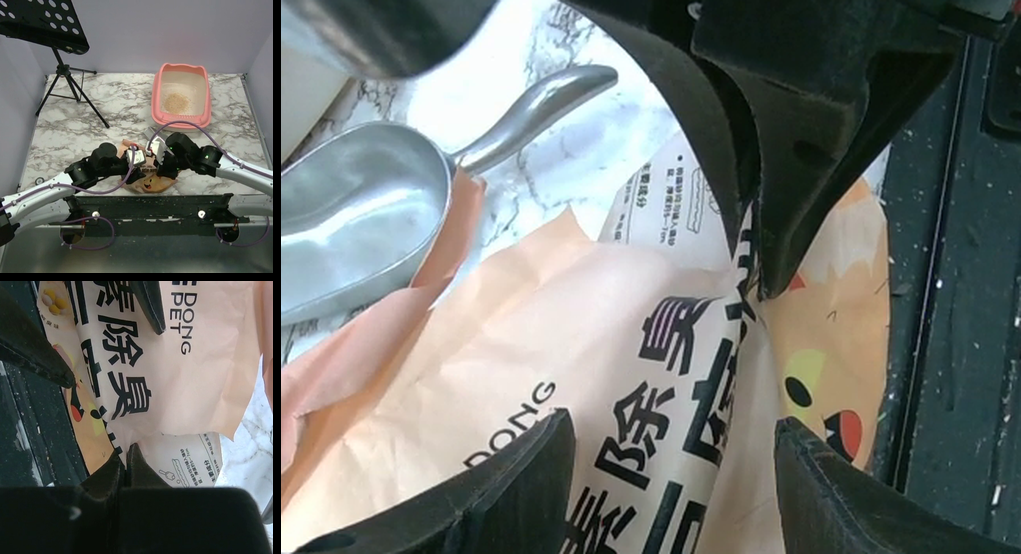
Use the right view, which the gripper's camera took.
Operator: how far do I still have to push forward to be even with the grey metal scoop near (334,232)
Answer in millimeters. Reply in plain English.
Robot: Along the gripper's pointing direction, the grey metal scoop near (334,232) lies ahead of the fingertips by 176mm.
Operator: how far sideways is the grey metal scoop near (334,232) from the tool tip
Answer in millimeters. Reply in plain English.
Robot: The TCP must translate sideways to align with the grey metal scoop near (334,232), by 186mm to the left.
